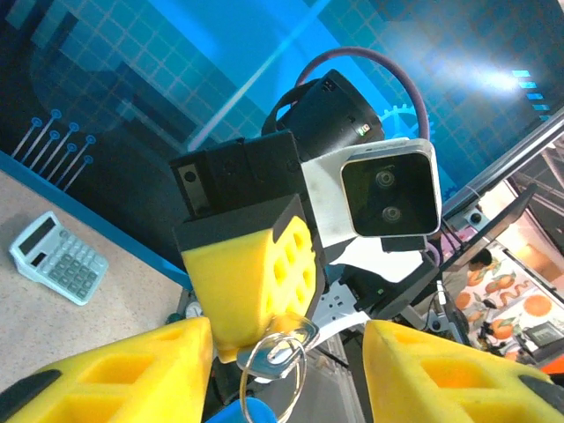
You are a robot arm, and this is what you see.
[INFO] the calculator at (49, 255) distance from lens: 551 millimetres.
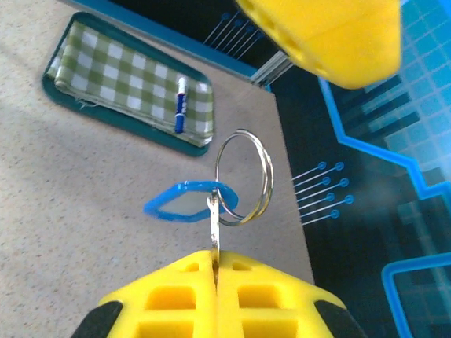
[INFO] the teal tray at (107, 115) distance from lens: 510 millimetres.
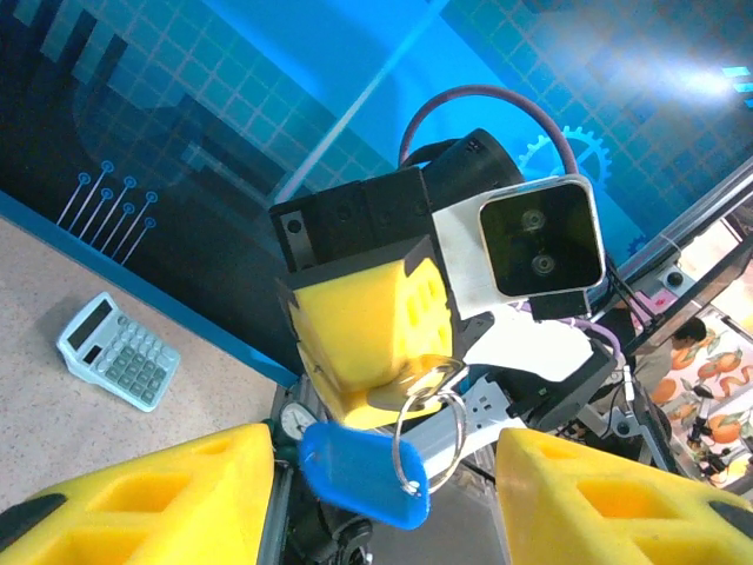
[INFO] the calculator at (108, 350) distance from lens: 580 millimetres.
